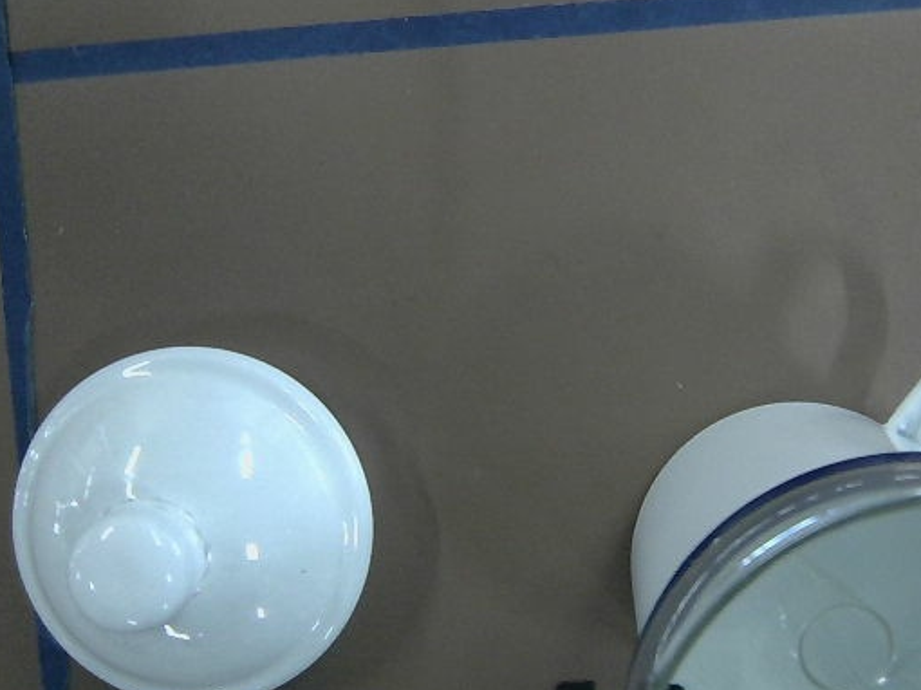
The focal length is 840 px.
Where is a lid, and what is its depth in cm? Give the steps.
Position in the image: (194, 513)
Edge pixels: (13, 525), (371, 525)
Size in the image = 371 − 13 = 358 px
Actual size ≈ 10.3 cm
Depth = focal length × actual size ÷ size in the image = 840 × 10.3 ÷ 358 = 24.2 cm
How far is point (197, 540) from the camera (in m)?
0.222
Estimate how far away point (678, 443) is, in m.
0.254
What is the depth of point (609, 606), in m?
0.257
